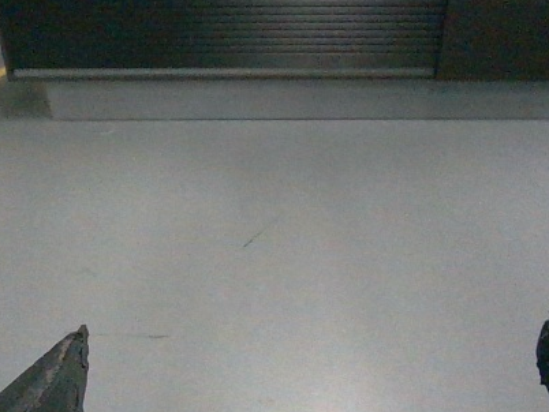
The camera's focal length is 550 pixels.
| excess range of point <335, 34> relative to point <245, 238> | 0.40 m. |
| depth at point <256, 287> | 1.05 m. |
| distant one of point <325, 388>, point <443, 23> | Point <443, 23>. |
